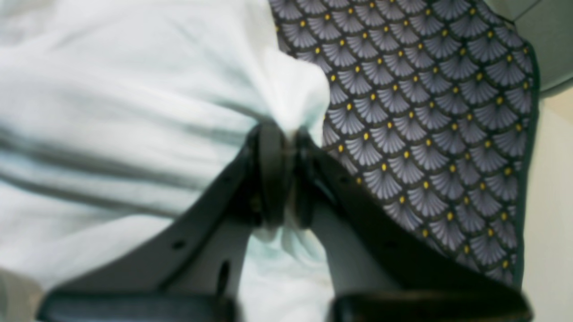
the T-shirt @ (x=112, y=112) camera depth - 13.2 cm
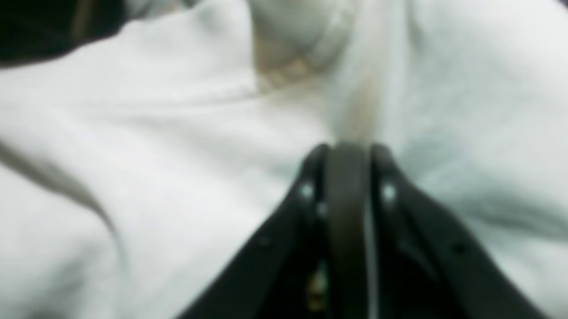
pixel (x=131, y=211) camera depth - 13.3 cm
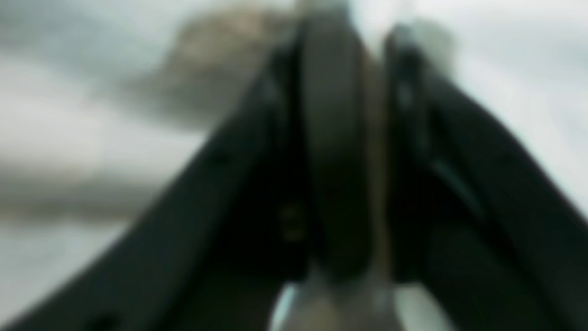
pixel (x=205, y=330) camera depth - 7.1 cm
